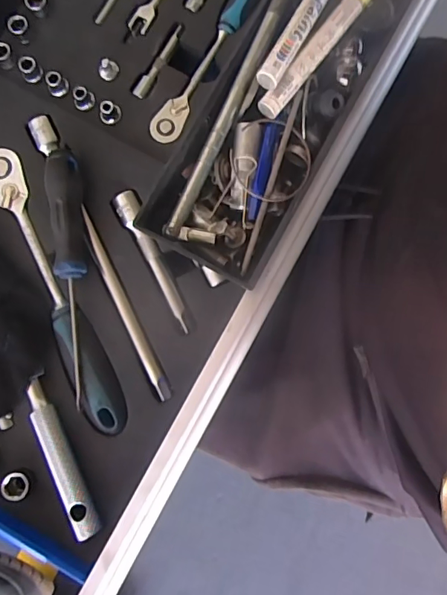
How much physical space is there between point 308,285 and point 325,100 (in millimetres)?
141

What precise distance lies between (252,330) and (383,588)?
1.09 m

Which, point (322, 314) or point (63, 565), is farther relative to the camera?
point (322, 314)

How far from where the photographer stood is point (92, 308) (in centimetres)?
36.1

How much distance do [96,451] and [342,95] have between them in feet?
1.03

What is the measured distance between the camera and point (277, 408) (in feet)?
1.26

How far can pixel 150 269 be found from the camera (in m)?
0.37

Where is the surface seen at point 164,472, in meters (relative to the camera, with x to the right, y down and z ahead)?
(-0.040, 0.118, 0.317)

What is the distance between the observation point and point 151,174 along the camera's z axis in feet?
1.23

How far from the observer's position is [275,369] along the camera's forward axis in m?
0.39

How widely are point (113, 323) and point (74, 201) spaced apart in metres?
0.10

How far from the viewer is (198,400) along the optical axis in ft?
1.07

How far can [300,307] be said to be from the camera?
1.271 feet

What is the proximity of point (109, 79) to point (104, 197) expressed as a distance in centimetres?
10.1

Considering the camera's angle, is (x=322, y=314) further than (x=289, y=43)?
Yes

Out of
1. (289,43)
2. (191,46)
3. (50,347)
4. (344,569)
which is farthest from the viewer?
(344,569)

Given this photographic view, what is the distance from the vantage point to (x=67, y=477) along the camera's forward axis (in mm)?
337

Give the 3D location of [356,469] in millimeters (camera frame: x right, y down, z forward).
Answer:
(103, 133, 365)

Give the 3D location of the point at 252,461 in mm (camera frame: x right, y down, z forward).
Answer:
(24, 137, 395)

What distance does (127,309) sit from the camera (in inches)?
14.32

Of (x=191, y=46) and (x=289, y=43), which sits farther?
(x=191, y=46)

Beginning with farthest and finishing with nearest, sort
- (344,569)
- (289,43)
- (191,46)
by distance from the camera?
(344,569) → (191,46) → (289,43)
